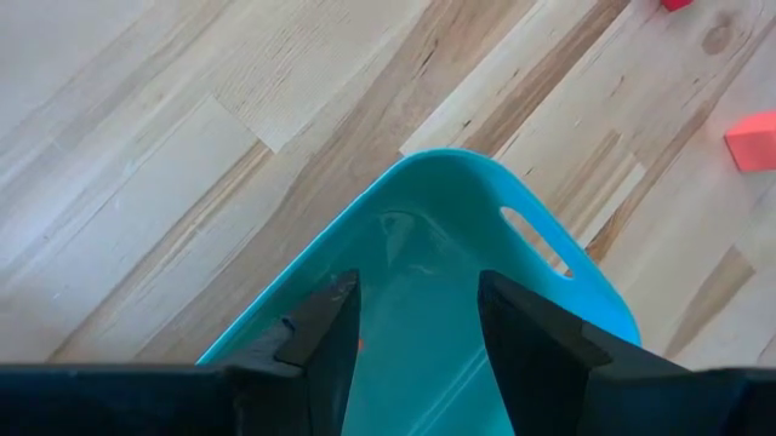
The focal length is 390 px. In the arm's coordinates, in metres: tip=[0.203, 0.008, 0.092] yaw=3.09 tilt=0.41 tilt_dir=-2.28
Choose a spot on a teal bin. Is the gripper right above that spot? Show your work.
Teal bin: pixel (421, 231)
Going straight down, the gripper lands at: (360, 251)
Error right in the image ~ 0.034 m
Error up in the image ~ 0.010 m
Image right, in the arm's axes = (cos(yaw), sin(yaw)) = (cos(3.09), sin(3.09)) = (-0.999, 0.052)
Image up, in the arm's axes = (-sin(yaw), cos(yaw)) = (-0.052, -0.999)
Move = error right * image right + error up * image up = 0.034 * (-0.999, 0.052) + 0.010 * (-0.052, -0.999) = (-0.034, -0.008) m
Target = tip + move = (0.203, 0.008) + (-0.034, -0.008) = (0.169, 0.000) m
Length of the move = sqrt((-0.034)**2 + (-0.008)**2) = 0.035 m
Lined up (within 0.02 m)? 0.035 >= 0.02, so no
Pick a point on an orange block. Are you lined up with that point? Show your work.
Orange block: pixel (749, 138)
Going straight down, the gripper lands at: (360, 251)
Error right in the image ~ 0.263 m
Error up in the image ~ 0.068 m
Image right, in the arm's axes = (cos(yaw), sin(yaw)) = (cos(3.09), sin(3.09)) = (-0.999, 0.052)
Image up, in the arm's axes = (-sin(yaw), cos(yaw)) = (-0.052, -0.999)
Move = error right * image right + error up * image up = 0.263 * (-0.999, 0.052) + 0.068 * (-0.052, -0.999) = (-0.266, -0.054) m
Target = tip + move = (0.203, 0.008) + (-0.266, -0.054) = (-0.063, -0.046) m
Length of the move = sqrt((-0.266)**2 + (-0.054)**2) = 0.271 m
Lined up (within 0.02 m)? 0.271 >= 0.02, so no
